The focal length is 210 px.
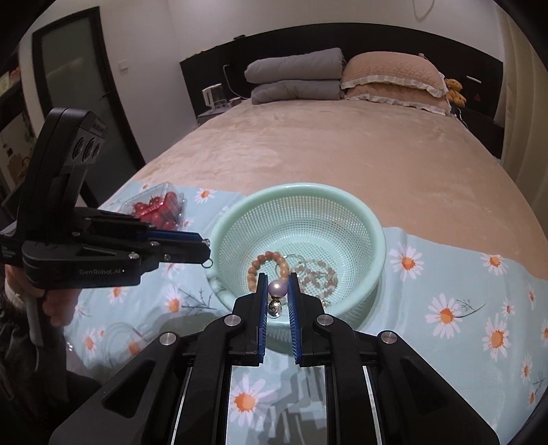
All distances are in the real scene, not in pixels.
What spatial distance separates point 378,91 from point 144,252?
1.37m

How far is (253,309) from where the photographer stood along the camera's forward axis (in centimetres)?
8.5

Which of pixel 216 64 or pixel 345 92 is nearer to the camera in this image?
pixel 345 92

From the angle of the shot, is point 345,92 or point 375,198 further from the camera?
point 345,92

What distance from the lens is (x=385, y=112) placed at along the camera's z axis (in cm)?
79.6

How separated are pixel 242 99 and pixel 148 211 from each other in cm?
159.6

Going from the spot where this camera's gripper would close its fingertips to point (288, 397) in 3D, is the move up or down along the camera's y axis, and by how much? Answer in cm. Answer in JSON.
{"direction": "down", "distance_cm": 14.6}

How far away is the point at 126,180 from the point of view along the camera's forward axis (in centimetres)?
154.7

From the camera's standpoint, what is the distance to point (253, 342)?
0.07 meters

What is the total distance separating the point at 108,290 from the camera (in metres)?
0.31

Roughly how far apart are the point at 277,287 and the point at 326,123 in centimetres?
76.6

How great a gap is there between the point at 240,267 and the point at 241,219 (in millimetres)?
69

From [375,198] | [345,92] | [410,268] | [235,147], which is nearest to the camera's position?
[410,268]

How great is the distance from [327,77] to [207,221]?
1176 millimetres

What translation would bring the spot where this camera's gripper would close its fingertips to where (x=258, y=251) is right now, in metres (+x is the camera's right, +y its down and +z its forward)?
(-0.023, 0.001, 0.198)

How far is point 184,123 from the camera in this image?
6.460ft

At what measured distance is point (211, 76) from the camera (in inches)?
64.19

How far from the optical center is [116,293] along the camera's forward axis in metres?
0.30

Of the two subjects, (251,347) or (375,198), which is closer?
(251,347)

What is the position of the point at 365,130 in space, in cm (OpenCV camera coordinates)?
(31.9, -33.5, 62.3)

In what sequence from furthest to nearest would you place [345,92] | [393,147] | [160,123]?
1. [160,123]
2. [345,92]
3. [393,147]

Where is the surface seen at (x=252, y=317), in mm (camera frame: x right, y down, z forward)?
(-8, 37, 81)

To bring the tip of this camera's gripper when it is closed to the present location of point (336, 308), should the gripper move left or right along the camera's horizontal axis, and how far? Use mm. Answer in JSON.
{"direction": "right", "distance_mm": 53}

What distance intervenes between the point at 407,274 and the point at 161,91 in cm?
235.1

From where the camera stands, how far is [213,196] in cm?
45.4

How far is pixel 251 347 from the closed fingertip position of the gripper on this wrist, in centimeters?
6.6

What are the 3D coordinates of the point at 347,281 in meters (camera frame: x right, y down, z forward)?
(0.099, 0.071, 0.262)
